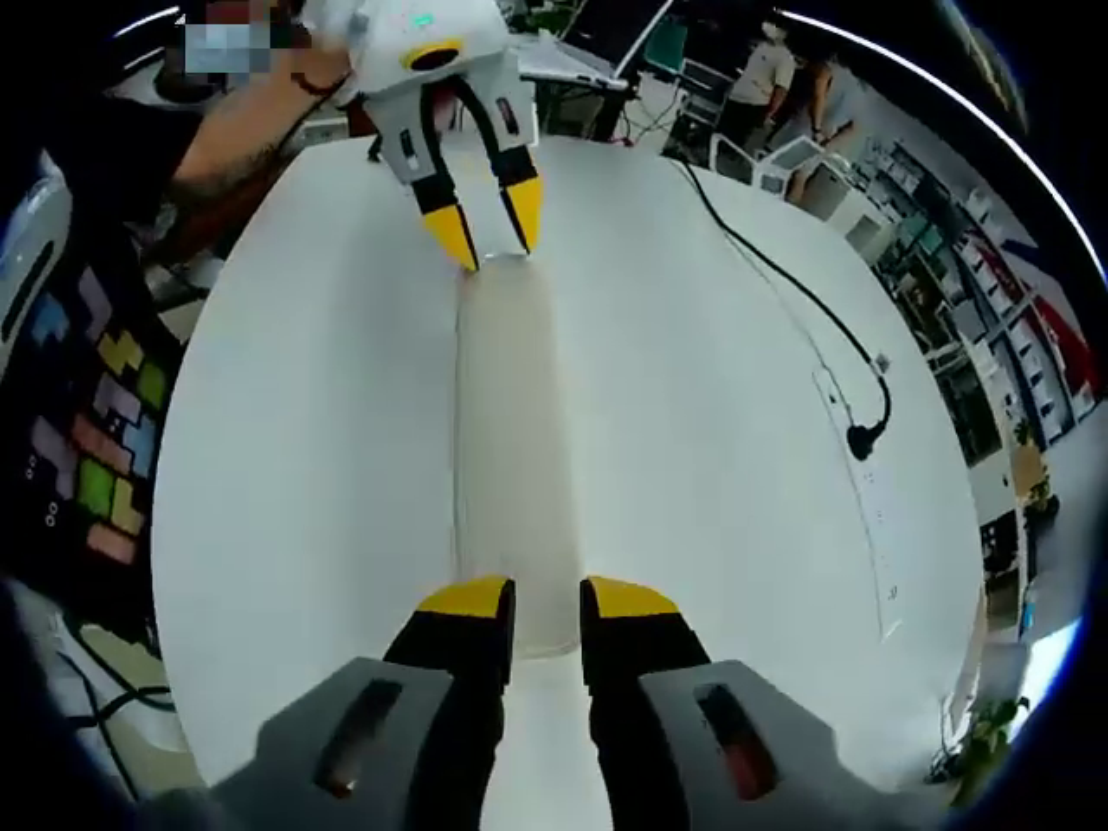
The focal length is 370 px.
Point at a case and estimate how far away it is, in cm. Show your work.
Location: (511, 450)
Opposite edges: (455, 461), (568, 454)
Span in pixels = sqrt((568 - 455)^2 + (461 - 454)^2) = 113 px
Real span ≈ 5.3 cm
Depth = focal length * real span / span in pixels = 370 * 5.3 / 113 = 17.4 cm
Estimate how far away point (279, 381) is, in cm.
19.0
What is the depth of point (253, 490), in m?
0.157
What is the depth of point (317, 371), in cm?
19.9
